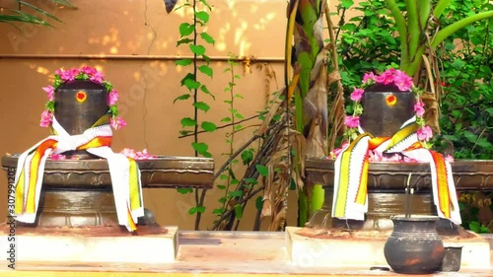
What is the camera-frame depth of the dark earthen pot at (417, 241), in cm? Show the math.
Opposite edges: (383, 247), (444, 247)
Physical size across the line of sight ≈ 25.0 cm
Size in the image = 444 - 383 = 61 px
Focal length ≈ 1640 px
Depth = focal length · physical size / size in the image = 1640 · 25.0 / 61 = 672.1 cm
